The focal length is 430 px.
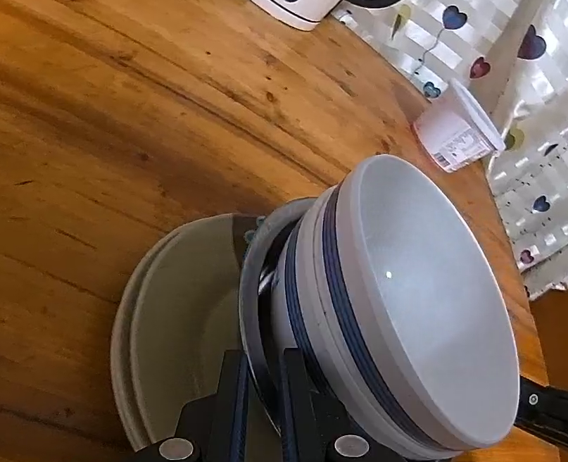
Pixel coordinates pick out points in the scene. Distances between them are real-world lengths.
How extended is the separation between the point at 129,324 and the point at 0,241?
0.069m

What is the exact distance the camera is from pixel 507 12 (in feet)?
2.063

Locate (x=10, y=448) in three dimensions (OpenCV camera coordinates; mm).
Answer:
(-96, 76, 116)

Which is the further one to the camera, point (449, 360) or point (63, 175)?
point (63, 175)

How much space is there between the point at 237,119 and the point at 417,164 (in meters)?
0.278

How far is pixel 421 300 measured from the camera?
0.578ft

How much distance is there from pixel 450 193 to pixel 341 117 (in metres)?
0.212

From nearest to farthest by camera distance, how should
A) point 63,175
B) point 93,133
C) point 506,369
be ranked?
point 506,369, point 63,175, point 93,133

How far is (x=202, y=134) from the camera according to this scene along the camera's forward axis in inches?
10.49

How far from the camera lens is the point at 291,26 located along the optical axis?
1.549ft

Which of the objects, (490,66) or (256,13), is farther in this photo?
(490,66)

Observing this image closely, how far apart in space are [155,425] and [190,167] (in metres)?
0.157

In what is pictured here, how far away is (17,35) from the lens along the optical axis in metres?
0.203

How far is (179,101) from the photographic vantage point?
268 millimetres

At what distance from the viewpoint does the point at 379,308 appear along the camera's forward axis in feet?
0.352

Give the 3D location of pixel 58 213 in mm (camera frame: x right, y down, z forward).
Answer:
(-101, -9, 175)

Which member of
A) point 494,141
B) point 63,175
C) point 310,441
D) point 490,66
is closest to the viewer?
point 310,441

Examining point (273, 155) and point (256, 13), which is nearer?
point (273, 155)

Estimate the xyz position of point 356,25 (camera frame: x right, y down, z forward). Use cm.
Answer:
(11.9, -33.0, 63.1)

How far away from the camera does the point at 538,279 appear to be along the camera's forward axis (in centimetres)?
106.2

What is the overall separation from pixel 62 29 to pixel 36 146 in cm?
10.3

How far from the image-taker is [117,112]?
227 mm

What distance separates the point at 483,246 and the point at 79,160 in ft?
1.649
